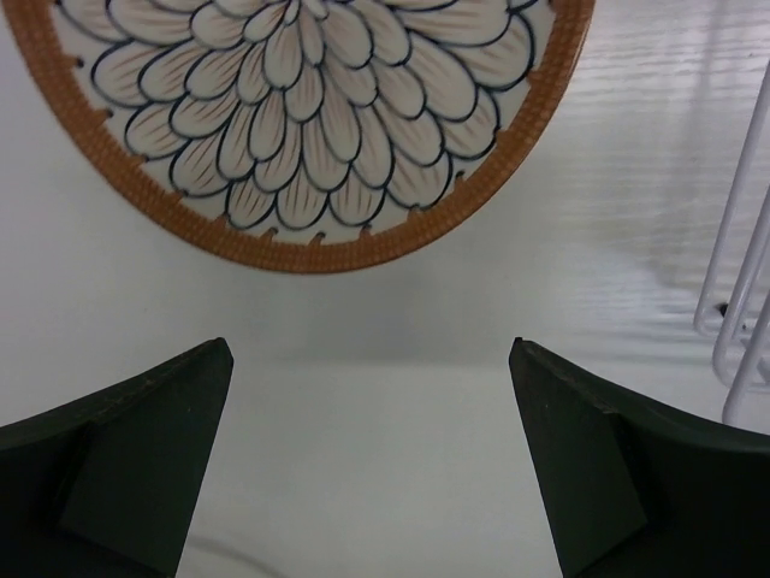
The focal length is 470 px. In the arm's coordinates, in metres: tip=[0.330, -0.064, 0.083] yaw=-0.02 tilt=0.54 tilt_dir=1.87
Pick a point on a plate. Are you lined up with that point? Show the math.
Plate: pixel (295, 135)
Where the gripper would land: (404, 271)
Offset right in the picture ≈ -0.045 m
Offset up in the picture ≈ 0.061 m
Picture right, in the arm's axes = (cos(yaw), sin(yaw)) = (cos(-0.02), sin(-0.02)) = (1.000, -0.020)
Picture up, in the arm's axes = (-sin(yaw), cos(yaw)) = (0.020, 1.000)
Move = offset right · picture right + offset up · picture up = -0.045 · (1.000, -0.020) + 0.061 · (0.020, 1.000) = (-0.044, 0.062) m
Target = tip + move = (0.330, -0.064) + (-0.044, 0.062) = (0.286, -0.002) m
Distance to move = √((-0.044)² + 0.062²) = 0.076 m
Lined up (within 0.02 m)? 0.076 ≥ 0.02, so no
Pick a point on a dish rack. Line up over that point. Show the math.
Dish rack: pixel (739, 322)
Where the gripper would land: (404, 271)
Offset right in the picture ≈ 0.144 m
Offset up in the picture ≈ -0.014 m
Picture right, in the arm's axes = (cos(yaw), sin(yaw)) = (cos(-0.02), sin(-0.02)) = (1.000, -0.020)
Picture up, in the arm's axes = (-sin(yaw), cos(yaw)) = (0.020, 1.000)
Move = offset right · picture right + offset up · picture up = 0.144 · (1.000, -0.020) + (-0.014) · (0.020, 1.000) = (0.144, -0.017) m
Target = tip + move = (0.330, -0.064) + (0.144, -0.017) = (0.474, -0.081) m
Distance to move = √(0.144² + (-0.017)²) = 0.145 m
Lined up before the move (within 0.02 m)? 0.145 ≥ 0.02, so no
